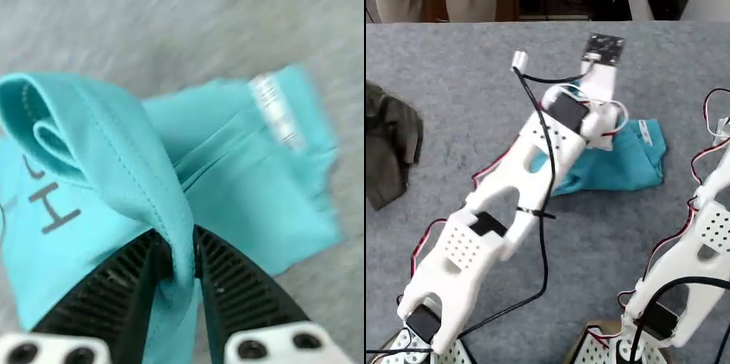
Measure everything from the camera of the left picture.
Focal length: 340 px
- What depth does the camera see the teal shirt at pixel x=262, y=189 at?
- 225 mm
- how far away is the teal shirt at pixel x=262, y=189 from the spot at pixel x=358, y=13
- 156 mm
- What's the distance to the spot at pixel x=346, y=84 from the camera position?
- 247 mm
- Distance, the spot at pixel x=257, y=126 to the spot at pixel x=279, y=322?
- 166 mm
- Between the spot at pixel x=165, y=225 and the spot at pixel x=346, y=271, which is further from where the shot was taken?
- the spot at pixel x=346, y=271
- Next: the spot at pixel x=279, y=322 or the spot at pixel x=347, y=46, which is closer to the camera?
- the spot at pixel x=279, y=322
